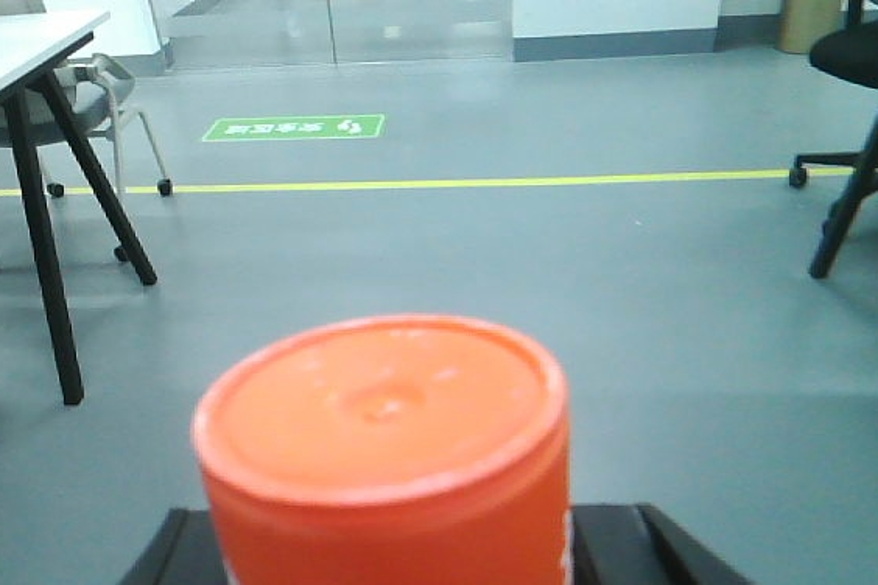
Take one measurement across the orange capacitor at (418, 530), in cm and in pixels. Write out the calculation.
Actual span ≈ 3.9 cm
Endpoints: (217, 532), (572, 529)
Span in the image = √((572 − 217)² + (532 − 529)²) = 355 px
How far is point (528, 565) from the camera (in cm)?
8.1
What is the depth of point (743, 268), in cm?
205.8
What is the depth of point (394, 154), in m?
2.95
